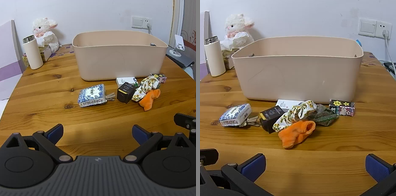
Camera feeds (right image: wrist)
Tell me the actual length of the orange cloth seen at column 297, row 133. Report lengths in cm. 6.2
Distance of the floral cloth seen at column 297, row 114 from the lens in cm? 25.4
